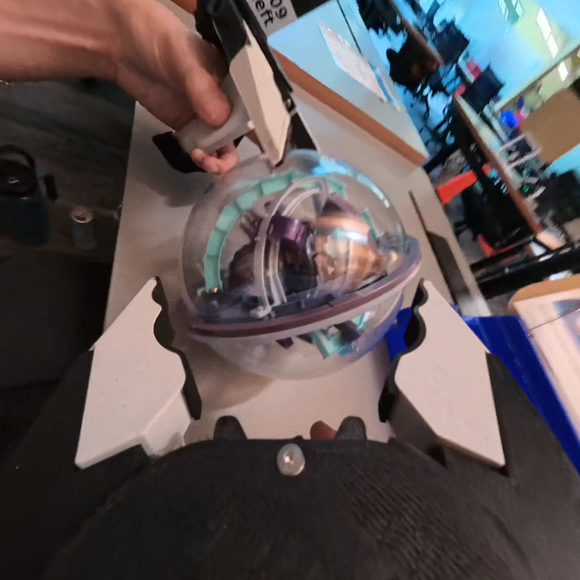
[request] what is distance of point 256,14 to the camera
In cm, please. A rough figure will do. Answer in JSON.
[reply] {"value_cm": 19}
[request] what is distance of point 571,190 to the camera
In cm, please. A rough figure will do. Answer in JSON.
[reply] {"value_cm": 195}
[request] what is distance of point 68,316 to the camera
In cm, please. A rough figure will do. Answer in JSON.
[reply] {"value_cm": 22}
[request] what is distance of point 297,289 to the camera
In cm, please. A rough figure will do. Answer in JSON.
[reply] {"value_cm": 11}
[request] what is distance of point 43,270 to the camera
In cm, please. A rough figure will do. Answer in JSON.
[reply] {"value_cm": 23}
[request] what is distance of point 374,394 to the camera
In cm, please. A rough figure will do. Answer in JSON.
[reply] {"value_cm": 29}
